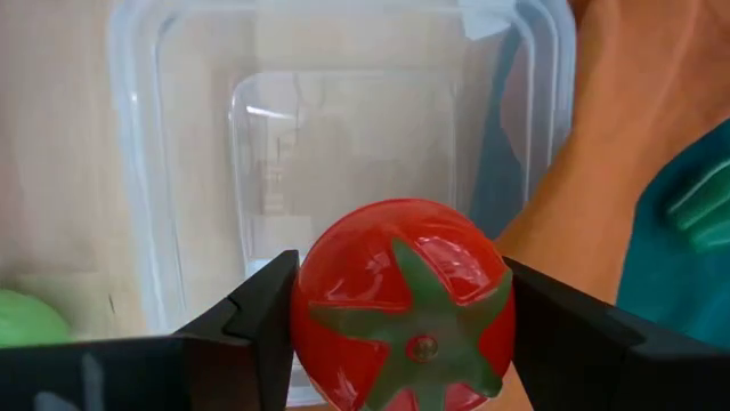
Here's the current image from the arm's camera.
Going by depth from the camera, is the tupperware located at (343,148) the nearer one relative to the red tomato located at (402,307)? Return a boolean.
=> false
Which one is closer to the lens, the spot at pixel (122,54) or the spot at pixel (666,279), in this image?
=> Pretty sure it's the spot at pixel (122,54).
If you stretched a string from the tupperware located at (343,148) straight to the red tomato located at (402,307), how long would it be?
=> Close to 15 centimeters.
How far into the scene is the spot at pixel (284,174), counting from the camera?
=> 21 centimeters, roughly.
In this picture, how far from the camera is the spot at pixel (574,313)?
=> The spot at pixel (574,313) sits about 7 centimeters away.
